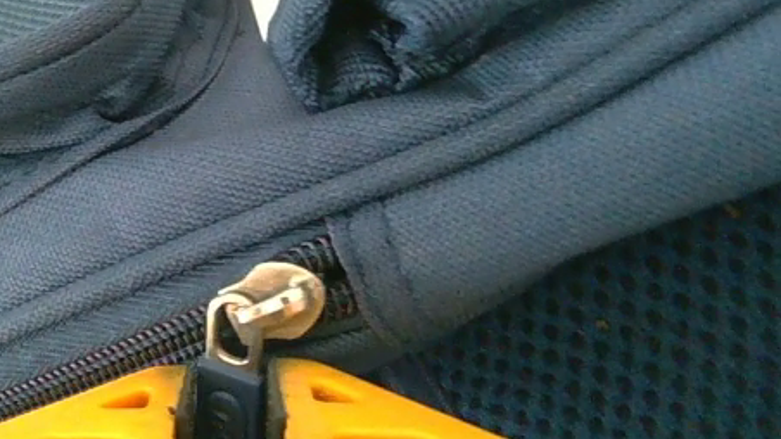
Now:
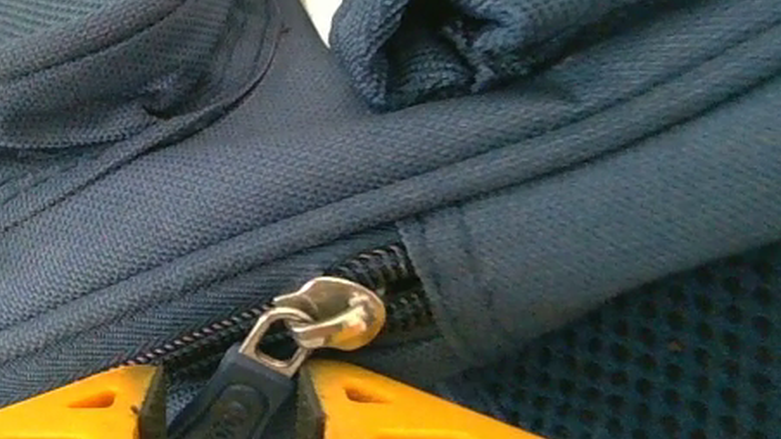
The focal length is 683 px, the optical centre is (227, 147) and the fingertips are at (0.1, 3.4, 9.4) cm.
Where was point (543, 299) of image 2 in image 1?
[459, 285]
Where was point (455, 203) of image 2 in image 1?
[378, 198]
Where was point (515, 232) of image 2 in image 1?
[431, 222]
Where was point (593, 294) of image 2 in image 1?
[505, 279]
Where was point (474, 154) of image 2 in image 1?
[393, 152]
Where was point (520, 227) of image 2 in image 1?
[436, 217]
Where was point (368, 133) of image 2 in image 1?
[297, 135]
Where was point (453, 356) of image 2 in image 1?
[383, 345]
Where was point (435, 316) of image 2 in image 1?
[360, 305]
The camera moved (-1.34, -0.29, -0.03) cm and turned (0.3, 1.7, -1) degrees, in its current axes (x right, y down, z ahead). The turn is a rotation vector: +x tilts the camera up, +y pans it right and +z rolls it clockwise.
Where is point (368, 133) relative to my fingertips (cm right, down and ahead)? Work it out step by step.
Match in image 1: (297, 135)
Lens distortion: small
Without the rotation = (297, 135) rotated by (-0.3, -1.7, 1) degrees = (277, 140)
Disparity in x = 277 - 368 = -91 px
Pixels from centre = 277 - 227 = 50 px
Depth = (focal length * move right - pixels from centre * move ahead) / disparity = (683 * (-1.34) - 50 * (-0.03)) / (-91) = (-915.22 - (-1.5)) / (-91) = -913.72 / (-91) = 10.0 cm
Right of the camera = (x - centre x) * depth / focal length = (368 - 227) * 10.0 / 683 = 2.1 cm
Down from the camera = (y - centre y) * depth / focal length = (133 - 147) * 10.0 / 683 = -0.2 cm
Offset = (right, down, depth) - fingertips = (2.1, -0.2, 10.0) - (0.1, 3.4, 9.4) = (2.0, -3.6, 0.6) cm
Is that point where the fingertips would close? no
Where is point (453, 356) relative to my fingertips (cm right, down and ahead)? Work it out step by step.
Match in image 1: (383, 345)
Lens distortion: small
Without the rotation = (383, 345) rotated by (-0.3, -1.7, 1) degrees = (359, 350)
Disparity in x = 359 - 453 = -94 px
Pixels from centre = 359 - 227 = 132 px
Depth = (focal length * move right - pixels from centre * move ahead) / disparity = (683 * (-1.34) - 132 * (-0.03)) / (-94) = (-915.22 - (-3.96)) / (-94) = -911.26 / (-94) = 9.7 cm
Right of the camera = (x - centre x) * depth / focal length = (453 - 227) * 9.7 / 683 = 3.2 cm
Down from the camera = (y - centre y) * depth / focal length = (356 - 147) * 9.7 / 683 = 3.0 cm
Offset = (right, down, depth) - fingertips = (3.2, 3.0, 9.7) - (0.1, 3.4, 9.4) = (3.1, -0.4, 0.3) cm
Is that point where the fingertips would close? maybe
